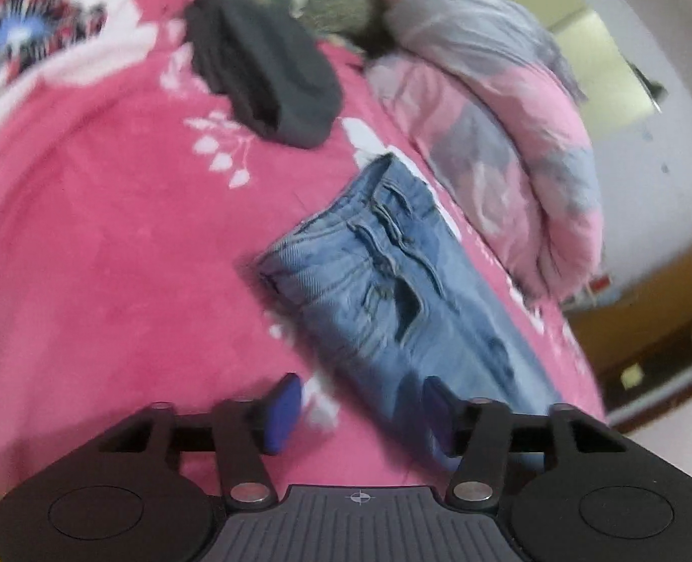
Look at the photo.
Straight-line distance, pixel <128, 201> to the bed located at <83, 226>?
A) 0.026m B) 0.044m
A)
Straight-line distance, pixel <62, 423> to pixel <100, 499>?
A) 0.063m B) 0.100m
A)
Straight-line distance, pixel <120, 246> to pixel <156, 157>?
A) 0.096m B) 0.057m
B)
